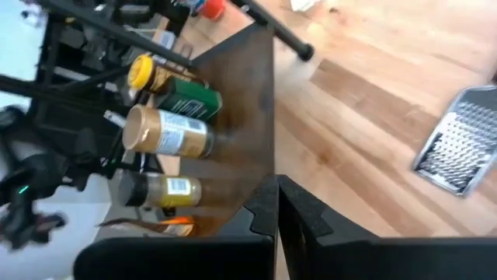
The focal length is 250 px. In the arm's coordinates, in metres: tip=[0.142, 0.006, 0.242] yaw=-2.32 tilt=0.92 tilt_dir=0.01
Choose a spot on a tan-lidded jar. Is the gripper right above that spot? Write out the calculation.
Tan-lidded jar: at (163, 132)
Where the gripper would land: (410, 198)
Gap right in the image ≈ -0.218 m
Gap up in the image ≈ 0.079 m
Image right, in the arm's axes = (cos(yaw), sin(yaw)) = (cos(-2.32), sin(-2.32)) = (-0.681, -0.732)
Image up, in the arm's axes = (-sin(yaw), cos(yaw)) = (0.732, -0.681)
Move = gap right × image right + gap up × image up = -0.218 × (-0.681, -0.732) + 0.079 × (0.732, -0.681) = (0.206, 0.106) m
Goal = tip + move = (0.142, 0.006) + (0.206, 0.106) = (0.348, 0.112) m
Distance to move = √(0.206² + 0.106²) = 0.232 m
Lined up (within 0.02 m)? 0.232 ≥ 0.02, so no
